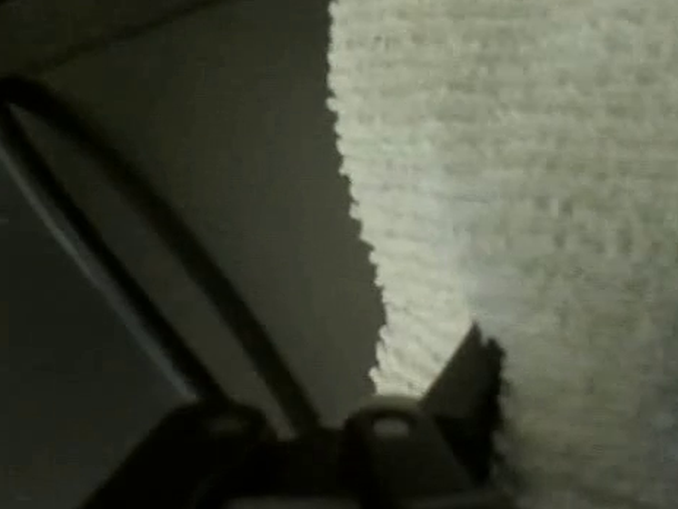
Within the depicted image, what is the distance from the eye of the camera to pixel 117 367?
0.988ft

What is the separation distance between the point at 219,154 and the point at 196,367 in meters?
0.056

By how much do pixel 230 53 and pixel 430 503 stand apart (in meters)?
0.168

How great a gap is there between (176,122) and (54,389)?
99mm

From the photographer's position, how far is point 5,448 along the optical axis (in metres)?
0.337

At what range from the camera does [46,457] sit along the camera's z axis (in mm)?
329

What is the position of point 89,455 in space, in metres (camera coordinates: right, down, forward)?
(-0.073, 0.059, 0.319)

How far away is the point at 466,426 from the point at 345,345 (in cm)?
13.4

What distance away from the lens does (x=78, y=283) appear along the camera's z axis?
29.7cm

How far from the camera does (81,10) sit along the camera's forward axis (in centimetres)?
118.6

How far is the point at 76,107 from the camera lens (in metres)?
0.280

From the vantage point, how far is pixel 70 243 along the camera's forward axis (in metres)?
0.270

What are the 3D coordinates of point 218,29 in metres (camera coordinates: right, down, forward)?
(-0.028, -0.053, 0.252)

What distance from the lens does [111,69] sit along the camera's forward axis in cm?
27.1

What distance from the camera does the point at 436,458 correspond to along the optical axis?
0.114 metres

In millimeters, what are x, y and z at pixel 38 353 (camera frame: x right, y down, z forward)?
(-88, 29, 316)
